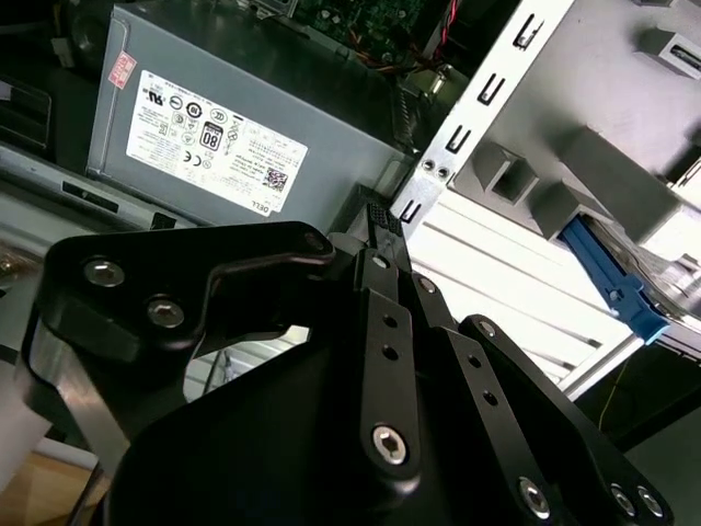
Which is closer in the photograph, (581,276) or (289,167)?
(289,167)

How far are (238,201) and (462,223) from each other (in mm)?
236

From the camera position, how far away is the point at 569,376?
48.6cm

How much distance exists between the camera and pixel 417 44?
0.695 feet

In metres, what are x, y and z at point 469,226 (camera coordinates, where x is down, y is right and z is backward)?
(-0.031, 0.109, -0.391)

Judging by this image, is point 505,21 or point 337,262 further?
point 505,21

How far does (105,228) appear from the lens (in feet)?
0.708

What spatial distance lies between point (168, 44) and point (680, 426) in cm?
214.9

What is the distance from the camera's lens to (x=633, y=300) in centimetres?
25.3

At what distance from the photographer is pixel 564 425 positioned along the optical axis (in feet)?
0.299

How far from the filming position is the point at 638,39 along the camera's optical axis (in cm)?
29.9

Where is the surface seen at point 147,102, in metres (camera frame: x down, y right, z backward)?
(-0.071, -0.090, -0.191)

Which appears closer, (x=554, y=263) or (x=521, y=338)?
(x=554, y=263)

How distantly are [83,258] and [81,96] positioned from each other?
0.949 ft

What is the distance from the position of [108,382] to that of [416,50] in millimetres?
197

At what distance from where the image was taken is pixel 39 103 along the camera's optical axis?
198 millimetres

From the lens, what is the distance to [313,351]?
88 mm

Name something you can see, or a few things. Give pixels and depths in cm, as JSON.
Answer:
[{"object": "grey holder", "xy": [562, 205], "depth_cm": 34.3}, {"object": "disk", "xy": [650, 286], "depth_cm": 26.3}]
